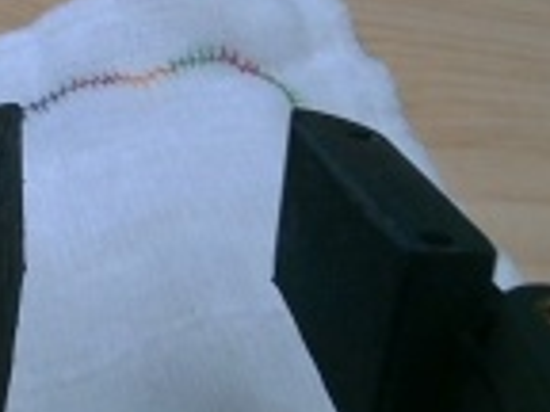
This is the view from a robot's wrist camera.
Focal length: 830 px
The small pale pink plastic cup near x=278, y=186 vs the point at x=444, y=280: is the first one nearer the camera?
I don't see any small pale pink plastic cup in this image.
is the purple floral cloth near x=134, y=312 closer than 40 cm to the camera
I can't tell, because I don't see any purple floral cloth.
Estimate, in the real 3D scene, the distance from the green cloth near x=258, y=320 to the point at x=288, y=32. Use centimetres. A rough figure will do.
I'd need a view that shows the green cloth, and this one doesn't.
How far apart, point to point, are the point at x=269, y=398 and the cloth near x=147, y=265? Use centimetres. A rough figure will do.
Going straight from the point at x=269, y=398 to the cloth near x=147, y=265 covers 3 cm.
